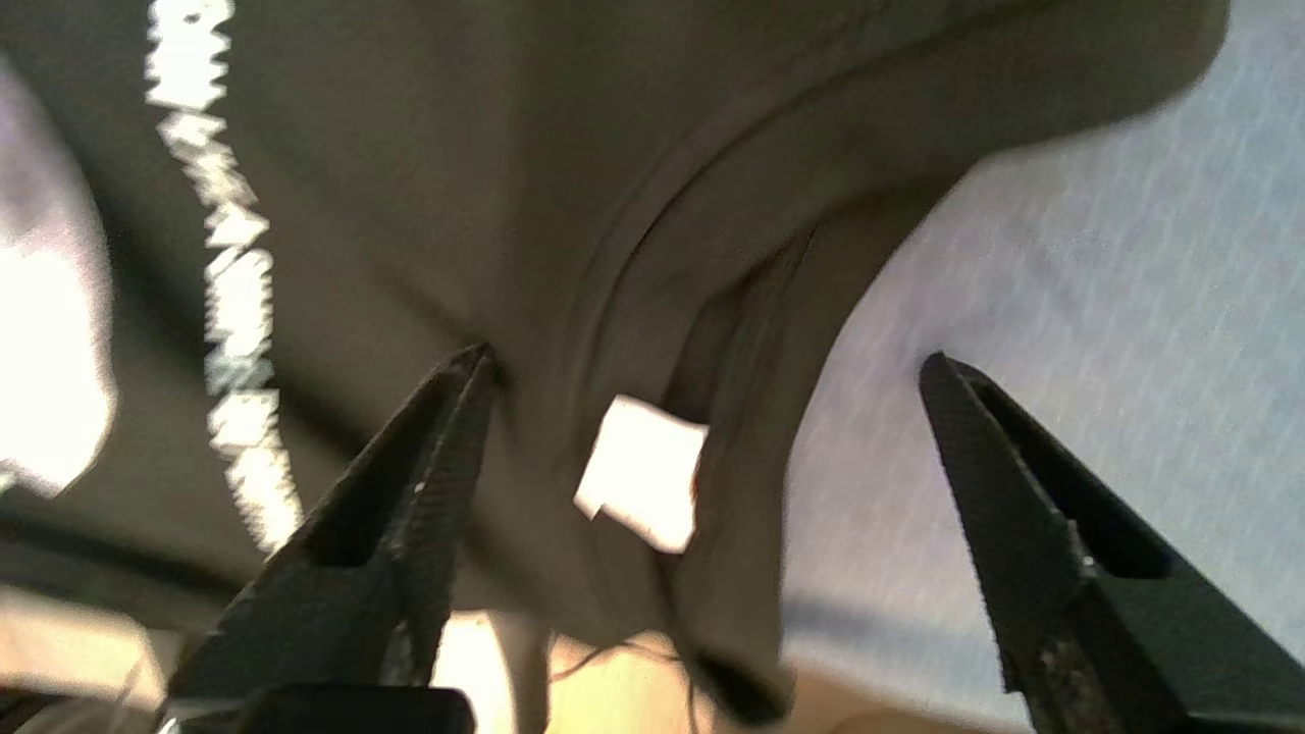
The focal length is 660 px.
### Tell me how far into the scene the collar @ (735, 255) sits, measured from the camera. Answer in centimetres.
10.4cm

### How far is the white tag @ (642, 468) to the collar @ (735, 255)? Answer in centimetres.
4.7cm

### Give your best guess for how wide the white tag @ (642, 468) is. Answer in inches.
0.8in

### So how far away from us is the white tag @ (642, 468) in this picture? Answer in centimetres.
12.9cm

